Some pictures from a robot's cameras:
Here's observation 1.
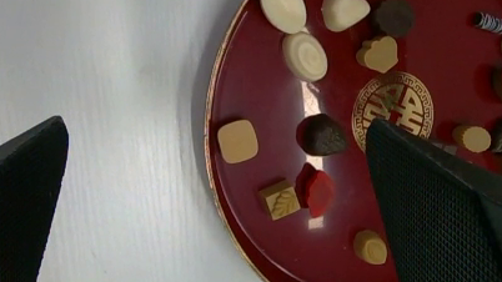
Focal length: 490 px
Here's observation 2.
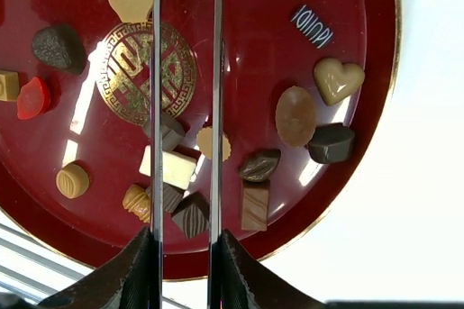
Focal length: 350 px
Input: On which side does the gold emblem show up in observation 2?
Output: left
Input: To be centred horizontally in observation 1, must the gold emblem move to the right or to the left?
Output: left
